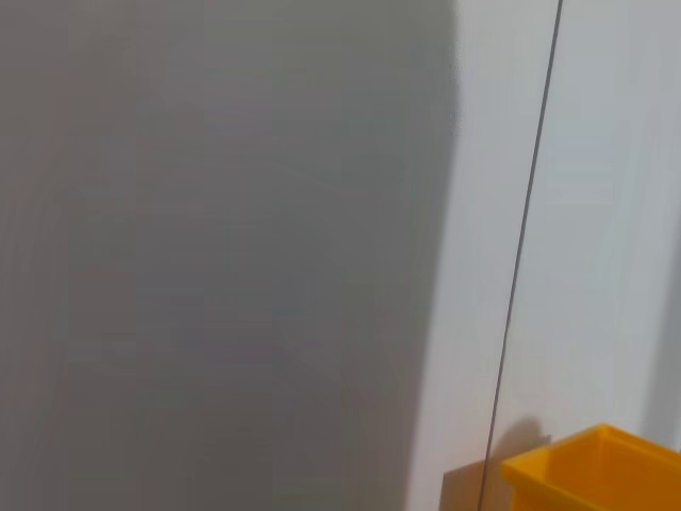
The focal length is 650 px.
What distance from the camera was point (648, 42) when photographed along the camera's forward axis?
50.3cm

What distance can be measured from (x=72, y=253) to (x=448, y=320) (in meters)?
0.24

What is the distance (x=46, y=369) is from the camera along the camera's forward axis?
9.75 inches

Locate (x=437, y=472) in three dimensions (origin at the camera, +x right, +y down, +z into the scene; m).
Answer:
(0.069, 0.141, 0.431)

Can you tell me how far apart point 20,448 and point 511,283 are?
0.32m

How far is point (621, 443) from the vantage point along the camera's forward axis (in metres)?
0.48

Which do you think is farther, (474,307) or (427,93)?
(474,307)

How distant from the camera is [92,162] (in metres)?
0.24

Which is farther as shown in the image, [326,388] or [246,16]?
[326,388]

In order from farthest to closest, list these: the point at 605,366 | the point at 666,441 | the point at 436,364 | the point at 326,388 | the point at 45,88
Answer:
the point at 666,441
the point at 605,366
the point at 436,364
the point at 326,388
the point at 45,88

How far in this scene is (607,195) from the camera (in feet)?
1.68

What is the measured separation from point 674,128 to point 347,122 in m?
0.38

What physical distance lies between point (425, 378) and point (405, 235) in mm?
96

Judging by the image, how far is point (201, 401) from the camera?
0.974ft

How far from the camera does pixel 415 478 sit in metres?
0.42

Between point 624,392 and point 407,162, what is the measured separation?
15.46 inches

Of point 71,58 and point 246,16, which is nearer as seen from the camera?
point 71,58

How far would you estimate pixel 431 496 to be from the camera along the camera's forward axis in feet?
1.42

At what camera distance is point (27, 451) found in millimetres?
249

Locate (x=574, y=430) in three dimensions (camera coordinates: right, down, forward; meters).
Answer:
(0.205, 0.146, 0.557)

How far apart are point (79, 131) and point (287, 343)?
0.14 meters

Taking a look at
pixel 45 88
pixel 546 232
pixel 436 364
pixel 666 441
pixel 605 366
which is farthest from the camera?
pixel 666 441

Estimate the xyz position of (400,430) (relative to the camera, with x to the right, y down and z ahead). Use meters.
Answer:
(0.041, 0.105, 0.396)
